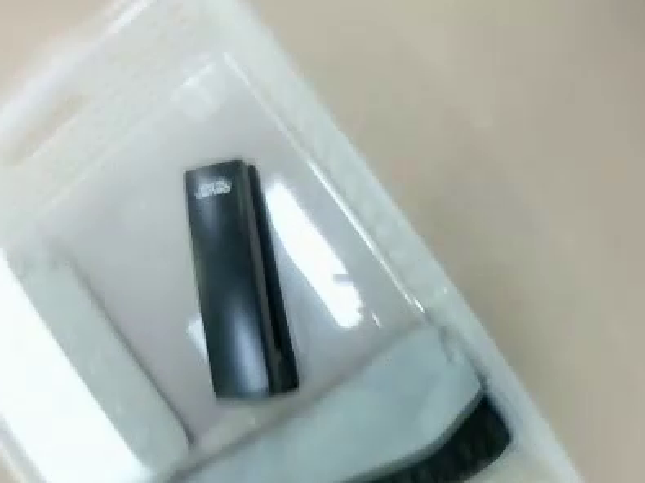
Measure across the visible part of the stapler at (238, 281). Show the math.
True size ≈ 11.1 cm
Edge pixels: (217, 163), (259, 398)
Size in the image = sqrt((259 - 217)^2 + (398 - 163)^2) = 239 px
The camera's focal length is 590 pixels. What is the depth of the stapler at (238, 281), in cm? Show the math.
Depth = focal length * true size / size in the image = 590 * 11.1 / 239 = 27.4 cm
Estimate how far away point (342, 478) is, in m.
0.221
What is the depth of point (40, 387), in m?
0.254
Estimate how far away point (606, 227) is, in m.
0.279
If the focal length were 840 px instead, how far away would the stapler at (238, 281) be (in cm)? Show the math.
Depth = focal length * true size / size in the image = 840 * 11.1 / 239 = 39.0 cm
